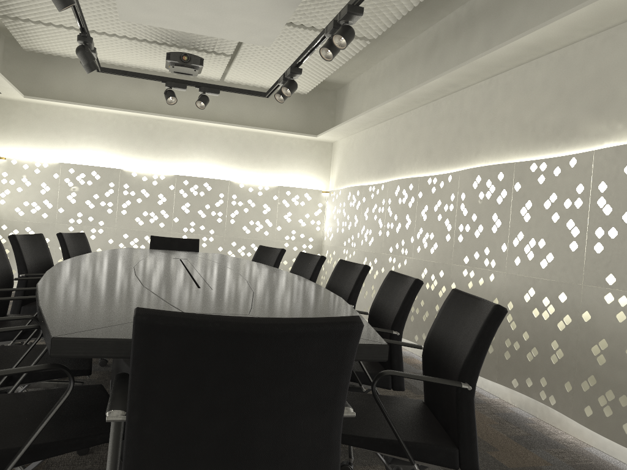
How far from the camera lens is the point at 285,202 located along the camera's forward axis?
6.61 meters

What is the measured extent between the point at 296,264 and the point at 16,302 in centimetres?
173

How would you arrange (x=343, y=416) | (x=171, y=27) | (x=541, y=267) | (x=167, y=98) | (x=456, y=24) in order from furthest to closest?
1. (x=167, y=98)
2. (x=456, y=24)
3. (x=171, y=27)
4. (x=541, y=267)
5. (x=343, y=416)

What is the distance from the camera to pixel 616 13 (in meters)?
2.50

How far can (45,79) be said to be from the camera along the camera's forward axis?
5.82m

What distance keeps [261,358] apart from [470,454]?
778mm

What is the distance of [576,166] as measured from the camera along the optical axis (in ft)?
8.96

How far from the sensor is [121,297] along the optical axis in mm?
1664

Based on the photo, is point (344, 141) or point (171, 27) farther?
point (344, 141)

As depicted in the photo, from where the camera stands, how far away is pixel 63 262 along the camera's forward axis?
8.58 feet

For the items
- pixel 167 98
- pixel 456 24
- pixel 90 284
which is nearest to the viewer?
pixel 90 284

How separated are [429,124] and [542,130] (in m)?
1.38

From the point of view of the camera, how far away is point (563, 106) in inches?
116

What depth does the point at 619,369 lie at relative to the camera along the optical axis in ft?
7.80

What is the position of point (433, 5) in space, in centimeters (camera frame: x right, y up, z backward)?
(90, 172, -407)

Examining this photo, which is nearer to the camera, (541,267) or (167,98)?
(541,267)

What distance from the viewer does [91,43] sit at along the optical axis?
359 cm

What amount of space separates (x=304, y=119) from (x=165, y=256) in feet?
11.5

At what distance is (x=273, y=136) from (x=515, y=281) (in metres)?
4.09

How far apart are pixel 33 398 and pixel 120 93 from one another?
5.16m

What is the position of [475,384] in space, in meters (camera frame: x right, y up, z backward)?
(0.43, -0.39, -1.43)

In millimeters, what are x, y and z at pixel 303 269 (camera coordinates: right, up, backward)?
(-69, -235, -3695)
